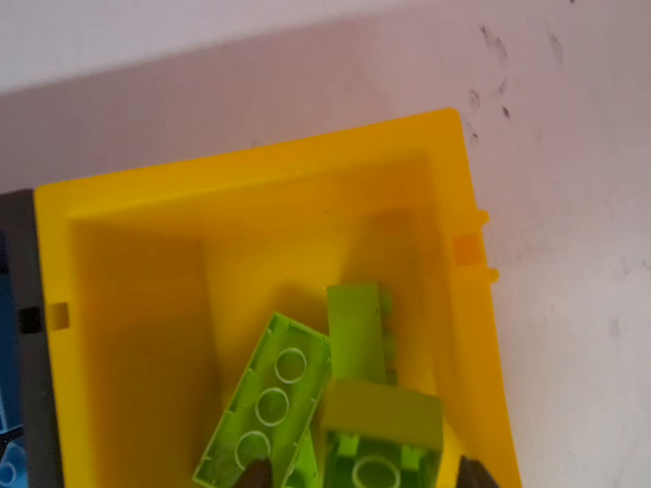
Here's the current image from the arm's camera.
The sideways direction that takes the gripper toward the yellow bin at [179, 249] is left.
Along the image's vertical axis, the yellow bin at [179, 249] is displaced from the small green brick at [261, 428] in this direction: up.
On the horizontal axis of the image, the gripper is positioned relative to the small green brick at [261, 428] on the right.
